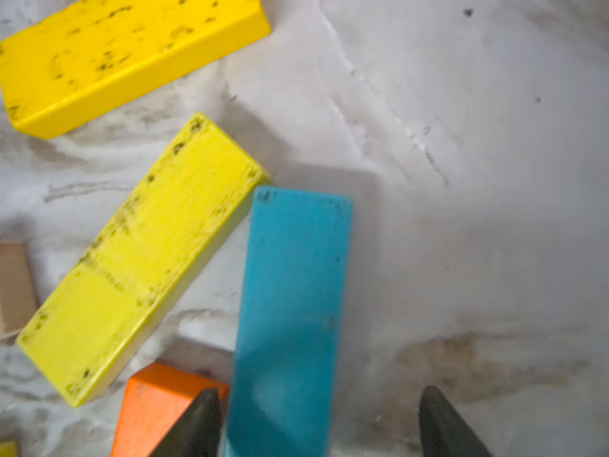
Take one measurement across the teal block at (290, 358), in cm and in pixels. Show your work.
Real size ~ 2.9 cm
Endpoints: (235, 352), (334, 364)
Size in the image = sqrt((334 - 235)**2 + (364 - 352)**2) = 100 px
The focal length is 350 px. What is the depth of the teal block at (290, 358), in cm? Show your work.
Distance = focal length * real size / size in the image = 350 * 2.9 / 100 = 10.2 cm
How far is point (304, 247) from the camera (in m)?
0.100
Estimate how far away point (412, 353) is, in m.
0.109
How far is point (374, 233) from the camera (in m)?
0.112
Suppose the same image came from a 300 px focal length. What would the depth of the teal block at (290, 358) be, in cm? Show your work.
Distance = focal length * real size / size in the image = 300 * 2.9 / 100 = 8.7 cm
